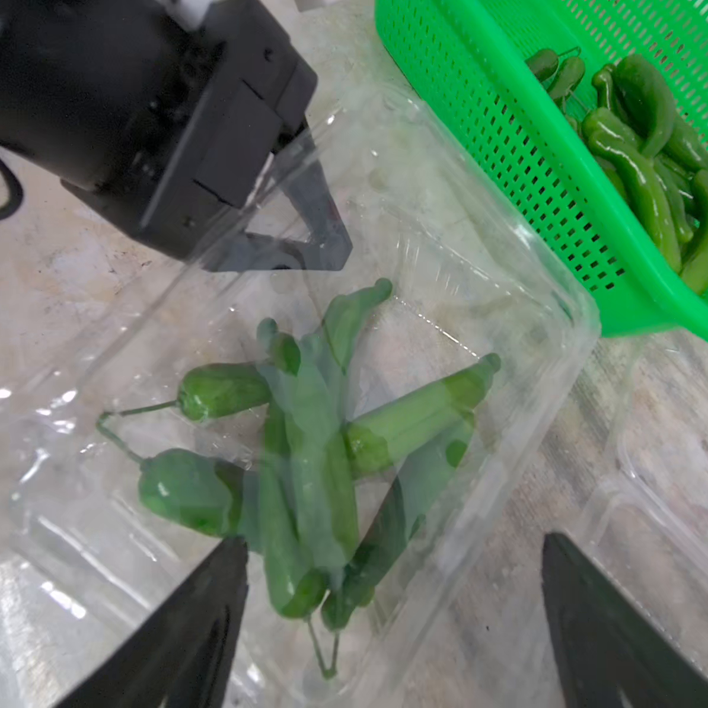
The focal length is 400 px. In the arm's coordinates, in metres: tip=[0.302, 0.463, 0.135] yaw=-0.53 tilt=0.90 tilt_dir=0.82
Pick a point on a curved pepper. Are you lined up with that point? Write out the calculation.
Curved pepper: at (646, 96)
Where the gripper would land if it went straight down: (332, 540)
Error right in the picture ≈ 0.188 m
Error up in the picture ≈ 0.261 m
Picture right, in the arm's axes = (cos(yaw), sin(yaw)) = (cos(-0.53), sin(-0.53)) = (0.863, -0.506)
Picture up, in the arm's axes = (-sin(yaw), cos(yaw)) = (0.506, 0.863)
Move = error right × picture right + error up × picture up = 0.188 × (0.863, -0.506) + 0.261 × (0.506, 0.863) = (0.294, 0.130) m
New position = tip + move = (0.302, 0.463) + (0.294, 0.130) = (0.596, 0.593) m
Length of the move = √(0.294² + 0.130²) = 0.321 m
Lined up (within 0.02 m)? 0.321 ≥ 0.02, so no
